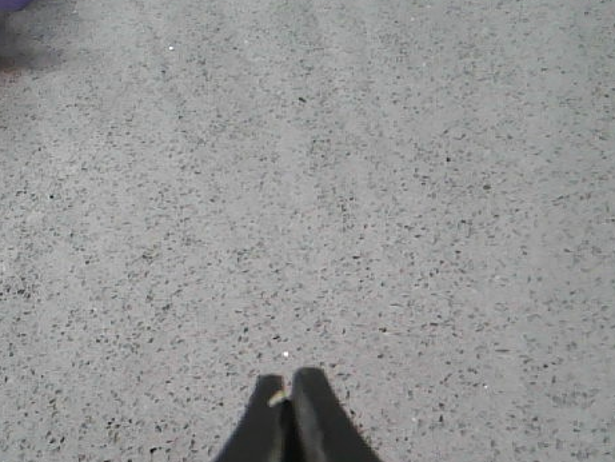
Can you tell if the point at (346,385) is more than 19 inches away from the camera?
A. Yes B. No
B

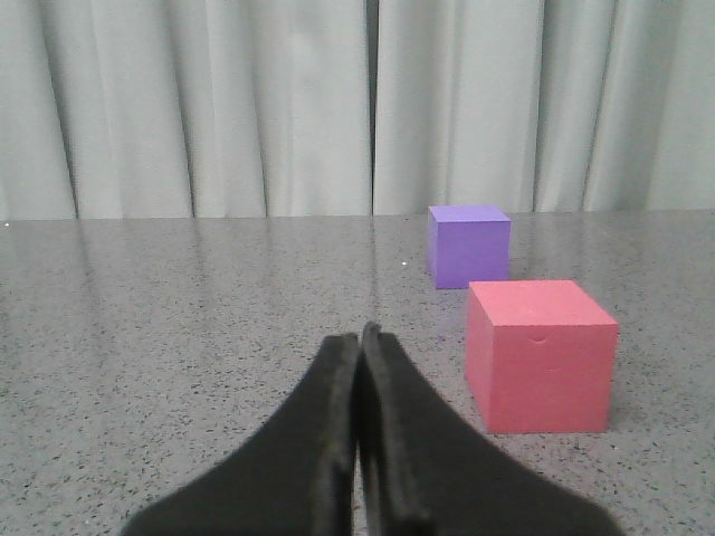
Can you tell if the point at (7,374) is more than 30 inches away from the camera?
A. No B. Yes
A

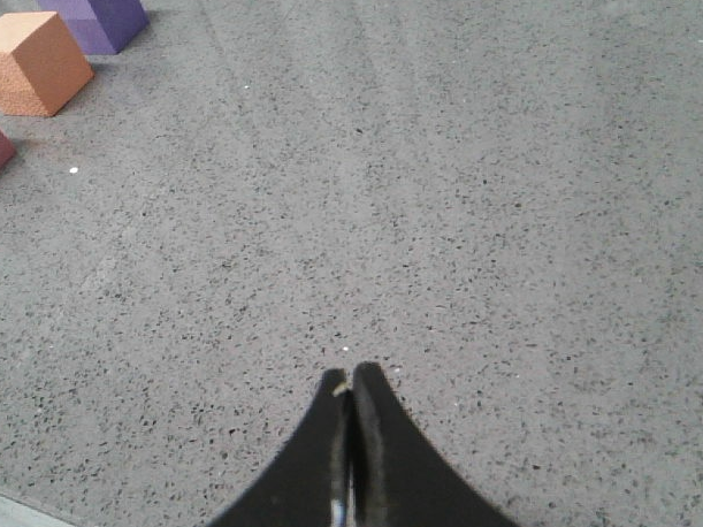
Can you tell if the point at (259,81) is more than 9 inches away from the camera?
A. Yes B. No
A

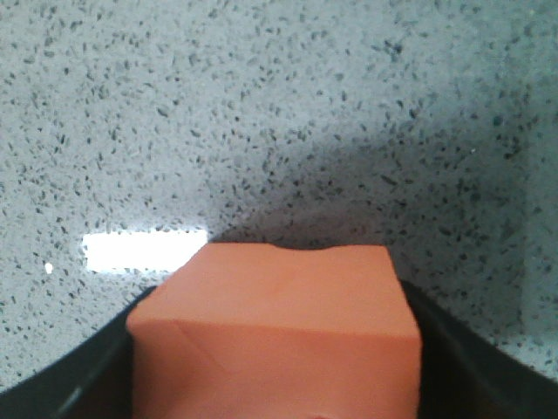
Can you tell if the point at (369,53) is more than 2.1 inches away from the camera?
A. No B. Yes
B

